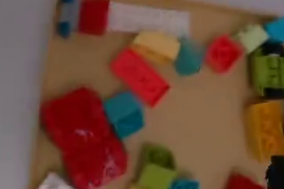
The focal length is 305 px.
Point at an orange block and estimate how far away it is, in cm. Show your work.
Position in the image: (267, 130)
Edge pixels: (263, 100), (267, 163)
Size in the image = √((267 − 263)² + (163 − 100)²) = 63 px
True size ≈ 6.9 cm
Distance = focal length × true size ÷ size in the image = 305 × 6.9 ÷ 63 = 33.4 cm
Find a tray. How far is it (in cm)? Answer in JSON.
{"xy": [208, 135], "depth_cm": 34.3}
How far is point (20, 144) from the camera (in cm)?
30.4
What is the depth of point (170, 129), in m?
0.34
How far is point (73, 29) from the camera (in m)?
0.32
